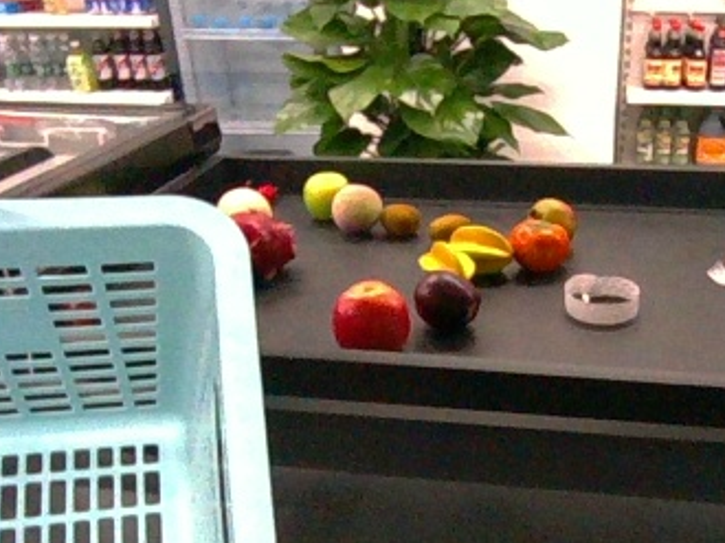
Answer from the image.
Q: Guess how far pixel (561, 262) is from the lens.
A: 126 cm
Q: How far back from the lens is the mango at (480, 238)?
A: 128 cm
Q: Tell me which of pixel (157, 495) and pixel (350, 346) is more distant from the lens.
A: pixel (350, 346)
